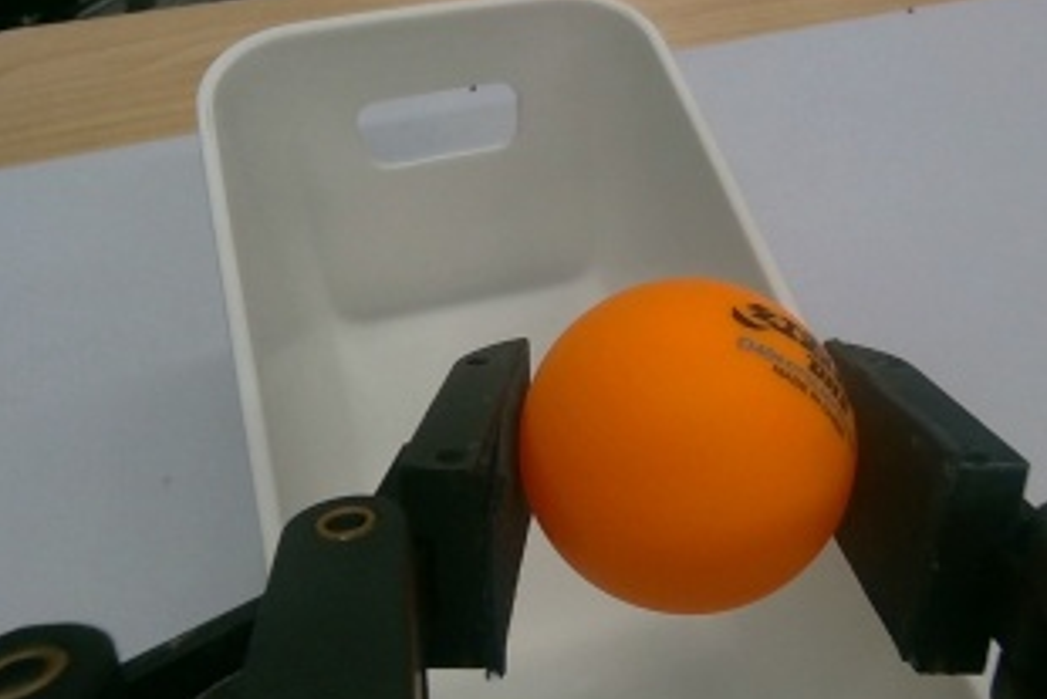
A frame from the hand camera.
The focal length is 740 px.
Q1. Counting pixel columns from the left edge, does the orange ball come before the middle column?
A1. no

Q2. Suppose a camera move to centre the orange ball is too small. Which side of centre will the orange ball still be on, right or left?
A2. right

